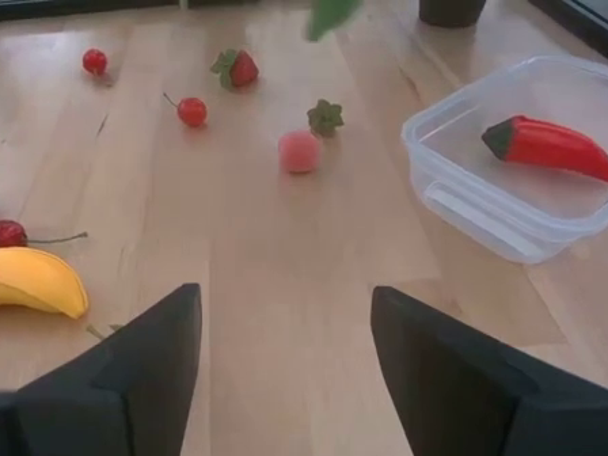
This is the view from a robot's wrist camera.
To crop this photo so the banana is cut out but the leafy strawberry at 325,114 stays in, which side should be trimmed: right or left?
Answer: left
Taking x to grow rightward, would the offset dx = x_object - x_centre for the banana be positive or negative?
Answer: negative
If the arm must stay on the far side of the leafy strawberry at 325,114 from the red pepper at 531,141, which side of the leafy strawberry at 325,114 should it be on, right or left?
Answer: left
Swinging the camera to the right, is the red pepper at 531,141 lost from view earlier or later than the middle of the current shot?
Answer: later
